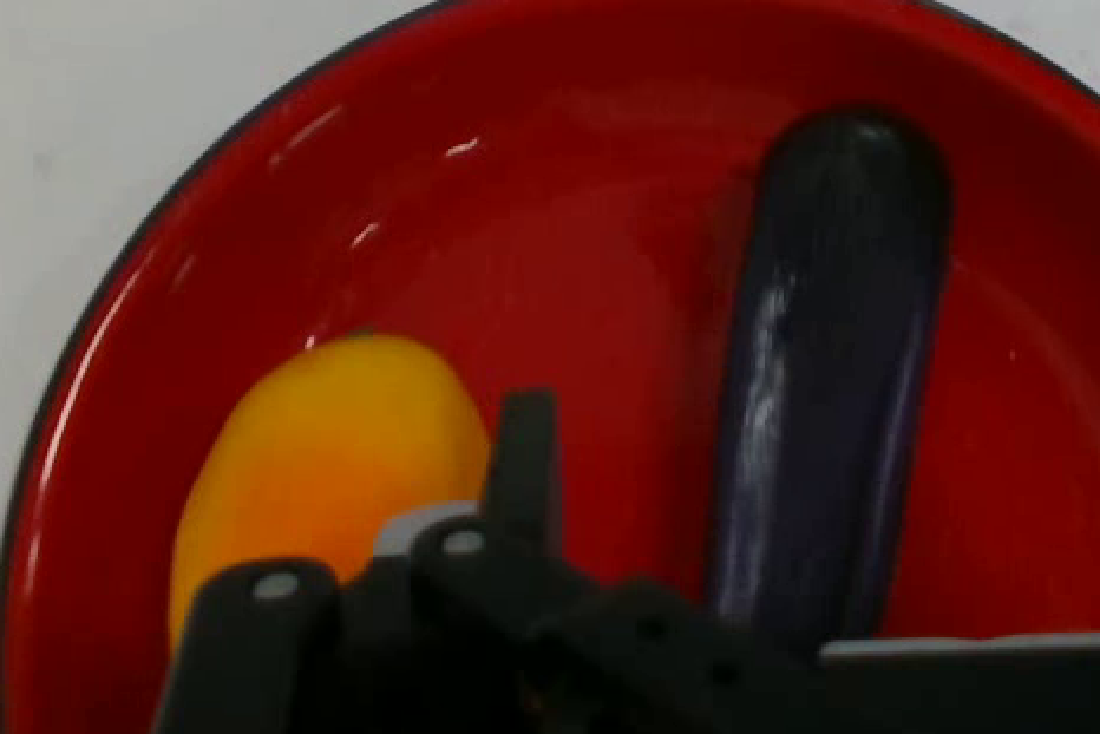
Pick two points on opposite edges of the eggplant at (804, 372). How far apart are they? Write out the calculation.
Actual size ≈ 3.5 cm
Edge pixels: (728, 359), (921, 393)
Apparent size = sqrt((921 - 728)^2 + (393 - 359)^2) = 196 px
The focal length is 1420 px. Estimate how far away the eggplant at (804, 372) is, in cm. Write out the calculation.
Distance = focal length * actual size / apparent size = 1420 * 3.5 / 196 = 25.4 cm
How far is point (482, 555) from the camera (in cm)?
13.4
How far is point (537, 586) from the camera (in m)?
0.128
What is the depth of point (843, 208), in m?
0.262
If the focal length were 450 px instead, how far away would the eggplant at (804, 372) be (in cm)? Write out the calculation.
Distance = focal length * actual size / apparent size = 450 * 3.5 / 196 = 8.0 cm
